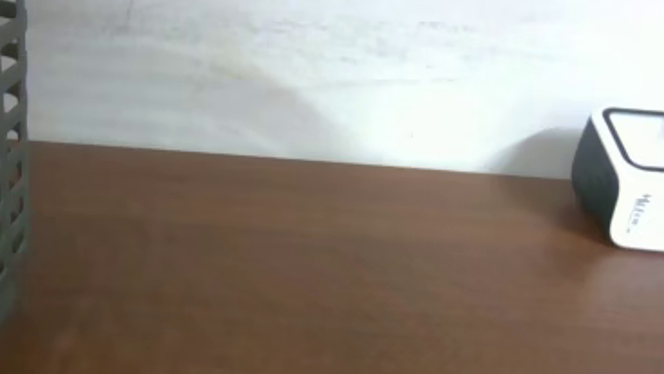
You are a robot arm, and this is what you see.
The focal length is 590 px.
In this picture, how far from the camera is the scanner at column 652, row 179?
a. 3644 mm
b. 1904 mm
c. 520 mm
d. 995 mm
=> c
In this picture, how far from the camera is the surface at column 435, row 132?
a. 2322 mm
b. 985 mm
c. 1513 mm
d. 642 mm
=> d
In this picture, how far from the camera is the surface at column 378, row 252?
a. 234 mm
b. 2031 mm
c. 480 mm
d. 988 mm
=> c
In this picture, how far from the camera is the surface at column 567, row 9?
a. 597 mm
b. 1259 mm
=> a
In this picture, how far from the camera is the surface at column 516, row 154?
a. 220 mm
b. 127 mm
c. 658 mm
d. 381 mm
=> c
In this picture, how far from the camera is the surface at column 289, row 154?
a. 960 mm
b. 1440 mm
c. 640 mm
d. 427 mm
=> c
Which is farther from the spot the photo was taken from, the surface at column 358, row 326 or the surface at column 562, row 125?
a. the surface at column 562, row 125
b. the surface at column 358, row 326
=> a
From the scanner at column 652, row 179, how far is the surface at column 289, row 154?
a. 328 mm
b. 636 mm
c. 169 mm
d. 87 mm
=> a
